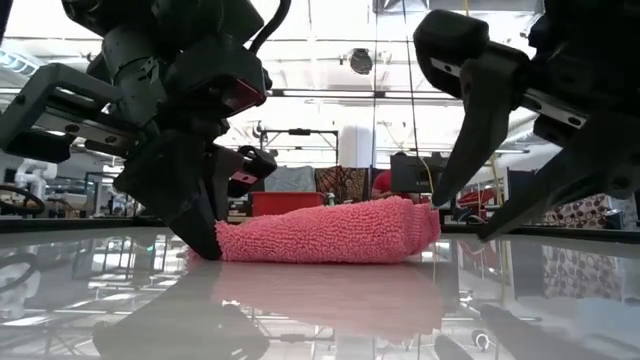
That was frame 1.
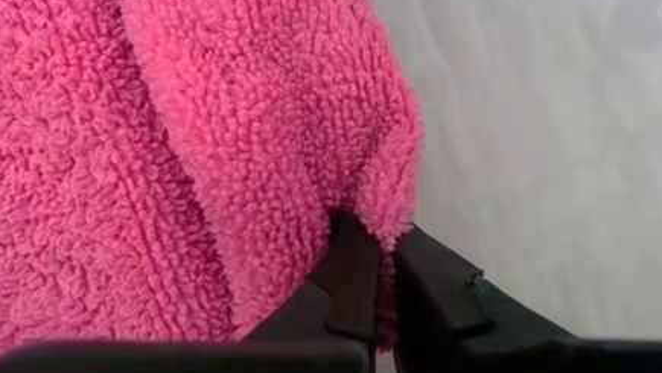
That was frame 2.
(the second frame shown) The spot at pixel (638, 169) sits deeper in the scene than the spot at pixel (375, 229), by 2.1cm.
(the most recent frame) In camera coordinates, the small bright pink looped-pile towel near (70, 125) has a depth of 11.5cm.
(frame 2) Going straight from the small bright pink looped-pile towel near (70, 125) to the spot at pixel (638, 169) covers 13.5cm.
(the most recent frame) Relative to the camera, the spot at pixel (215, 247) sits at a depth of 11.6cm.
